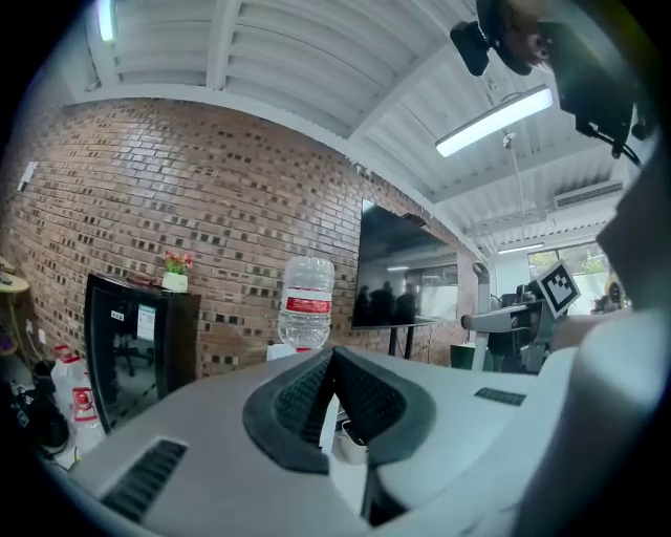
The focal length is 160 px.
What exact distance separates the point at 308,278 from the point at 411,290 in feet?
2.355

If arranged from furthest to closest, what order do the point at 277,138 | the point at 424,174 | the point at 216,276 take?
the point at 424,174 > the point at 277,138 > the point at 216,276

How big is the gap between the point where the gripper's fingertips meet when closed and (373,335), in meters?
1.396

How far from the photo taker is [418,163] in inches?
73.36

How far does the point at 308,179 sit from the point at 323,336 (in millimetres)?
1144

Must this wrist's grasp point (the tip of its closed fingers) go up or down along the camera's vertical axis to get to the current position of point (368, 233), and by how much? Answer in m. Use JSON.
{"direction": "up", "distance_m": 0.234}

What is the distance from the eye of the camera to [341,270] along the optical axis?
4.074ft

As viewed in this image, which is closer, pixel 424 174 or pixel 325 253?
pixel 325 253

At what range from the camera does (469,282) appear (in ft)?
9.751

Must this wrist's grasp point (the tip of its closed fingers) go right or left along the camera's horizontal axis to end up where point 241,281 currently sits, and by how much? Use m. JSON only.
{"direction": "left", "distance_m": 0.569}

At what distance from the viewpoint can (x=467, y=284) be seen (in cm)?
286.7

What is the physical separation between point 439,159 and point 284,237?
229.0cm

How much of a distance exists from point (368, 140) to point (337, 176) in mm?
887

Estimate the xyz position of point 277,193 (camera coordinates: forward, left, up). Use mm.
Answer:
(1044, 415, 512)

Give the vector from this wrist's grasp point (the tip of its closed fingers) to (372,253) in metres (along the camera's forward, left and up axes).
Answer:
(0.769, -0.201, 0.120)

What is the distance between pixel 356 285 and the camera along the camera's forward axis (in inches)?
31.62

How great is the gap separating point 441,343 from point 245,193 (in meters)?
2.997

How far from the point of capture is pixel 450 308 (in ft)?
4.277

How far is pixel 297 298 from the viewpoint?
2.229 feet

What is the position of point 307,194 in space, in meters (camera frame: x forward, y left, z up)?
(1.169, 0.216, 0.549)

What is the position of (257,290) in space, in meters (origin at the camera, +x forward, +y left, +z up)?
(0.910, 0.477, -0.153)

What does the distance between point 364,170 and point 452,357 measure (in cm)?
262.0

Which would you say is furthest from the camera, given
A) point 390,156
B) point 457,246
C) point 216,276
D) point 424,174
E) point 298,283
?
point 457,246

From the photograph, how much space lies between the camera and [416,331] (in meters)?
1.679

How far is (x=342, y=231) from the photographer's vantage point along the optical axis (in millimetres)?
1295

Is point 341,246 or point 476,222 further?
point 476,222
